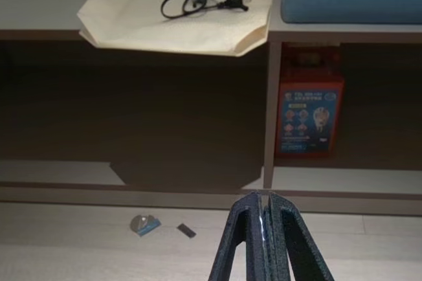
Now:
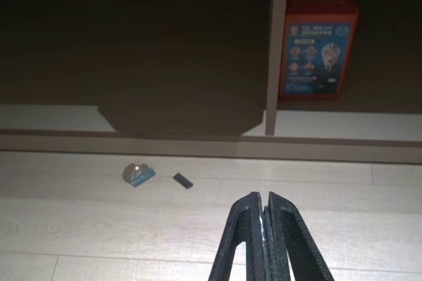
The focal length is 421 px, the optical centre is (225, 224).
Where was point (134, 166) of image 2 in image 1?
[141, 217]
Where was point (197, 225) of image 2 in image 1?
[199, 271]
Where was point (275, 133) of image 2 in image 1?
[272, 187]
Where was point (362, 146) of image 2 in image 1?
[353, 199]
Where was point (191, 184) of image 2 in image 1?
[194, 233]
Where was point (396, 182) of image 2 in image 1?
[386, 232]
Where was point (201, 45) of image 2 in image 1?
[205, 111]
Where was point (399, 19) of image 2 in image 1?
[382, 89]
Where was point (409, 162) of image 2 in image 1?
[397, 213]
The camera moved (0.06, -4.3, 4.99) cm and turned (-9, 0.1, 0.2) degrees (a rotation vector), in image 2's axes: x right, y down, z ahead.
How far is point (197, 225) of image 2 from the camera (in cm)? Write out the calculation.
Match in image 1: (199, 271)
Lens distortion: small
With the camera's turn undone = (199, 271) rotated by (9, -0.1, -0.2) degrees = (198, 205)
Disparity in y = 205 − 225 = -20 px
Pixels from centre = 205 − 224 = -19 px
Depth = (focal length × move down − pixels from centre × move ahead) ÷ disparity = (421 × (-4.3) − (-19) × 4.99) ÷ (-20) = (-1810.3 − (-94.81)) ÷ (-20) = -1715.49 ÷ (-20) = 85.8 cm
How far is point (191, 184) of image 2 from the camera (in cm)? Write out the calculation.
Match in image 1: (194, 233)
Lens distortion: small
With the camera's turn undone = (194, 233) rotated by (9, -0.1, -0.2) degrees = (193, 167)
Disparity in y = 167 − 184 = -17 px
Pixels from centre = 167 − 224 = -57 px
Depth = (focal length × move down − pixels from centre × move ahead) ÷ disparity = (421 × (-4.3) − (-57) × 4.99) ÷ (-17) = (-1810.3 − (-284.43)) ÷ (-17) = -1525.87 ÷ (-17) = 89.8 cm
